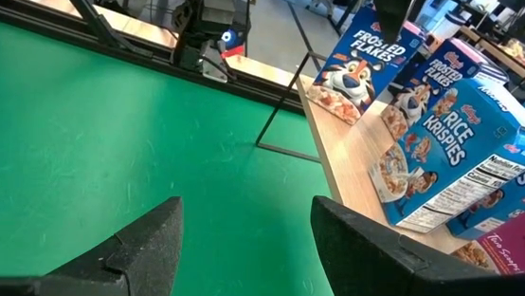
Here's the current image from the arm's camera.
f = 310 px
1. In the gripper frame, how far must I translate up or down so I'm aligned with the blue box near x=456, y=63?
up 3.7 cm
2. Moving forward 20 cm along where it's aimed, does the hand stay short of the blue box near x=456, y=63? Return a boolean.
true
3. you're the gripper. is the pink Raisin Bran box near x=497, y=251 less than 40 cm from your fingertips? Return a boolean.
true
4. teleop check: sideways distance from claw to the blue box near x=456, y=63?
right 25.0 cm
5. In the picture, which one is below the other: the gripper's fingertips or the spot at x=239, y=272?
the spot at x=239, y=272
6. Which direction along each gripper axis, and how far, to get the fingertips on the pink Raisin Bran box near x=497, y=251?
right 19.0 cm, then down 8.6 cm, then forward 9.0 cm
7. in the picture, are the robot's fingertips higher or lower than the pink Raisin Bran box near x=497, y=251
higher
